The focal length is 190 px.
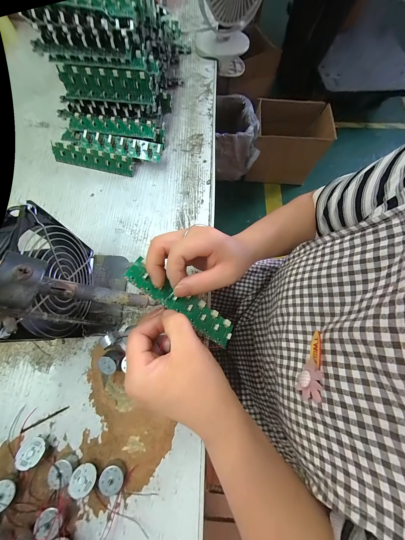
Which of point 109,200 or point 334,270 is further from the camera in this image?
point 109,200

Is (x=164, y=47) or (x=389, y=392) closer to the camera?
(x=389, y=392)

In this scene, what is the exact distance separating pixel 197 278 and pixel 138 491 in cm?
23.3

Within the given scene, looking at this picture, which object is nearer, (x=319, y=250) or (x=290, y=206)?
(x=319, y=250)

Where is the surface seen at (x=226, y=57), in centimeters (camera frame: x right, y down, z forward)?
(5.7, -50.5, 45.6)

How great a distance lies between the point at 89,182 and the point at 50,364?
276 mm

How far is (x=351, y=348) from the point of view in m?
0.161

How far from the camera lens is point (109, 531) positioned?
0.191 metres

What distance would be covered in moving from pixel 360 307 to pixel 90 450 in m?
0.314

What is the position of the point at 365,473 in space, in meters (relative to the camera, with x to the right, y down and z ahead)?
(0.118, 0.147, 0.138)

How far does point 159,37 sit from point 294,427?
58.9cm

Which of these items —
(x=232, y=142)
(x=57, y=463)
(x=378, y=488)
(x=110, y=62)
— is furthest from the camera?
(x=232, y=142)

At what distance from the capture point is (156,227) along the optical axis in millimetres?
302

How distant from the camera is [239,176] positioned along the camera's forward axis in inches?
43.52

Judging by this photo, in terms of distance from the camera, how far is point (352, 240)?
7.75 inches

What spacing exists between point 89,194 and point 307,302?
356 mm

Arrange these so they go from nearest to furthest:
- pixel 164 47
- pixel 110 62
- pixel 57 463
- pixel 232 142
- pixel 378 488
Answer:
pixel 378 488 → pixel 57 463 → pixel 110 62 → pixel 164 47 → pixel 232 142

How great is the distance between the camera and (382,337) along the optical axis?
141 mm

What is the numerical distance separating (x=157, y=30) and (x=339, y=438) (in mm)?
582

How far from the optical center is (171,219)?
0.309 meters

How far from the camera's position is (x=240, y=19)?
1.357 feet

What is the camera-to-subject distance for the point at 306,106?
989mm

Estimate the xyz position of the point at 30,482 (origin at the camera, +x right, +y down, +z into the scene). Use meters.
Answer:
(-0.182, 0.225, 0.203)
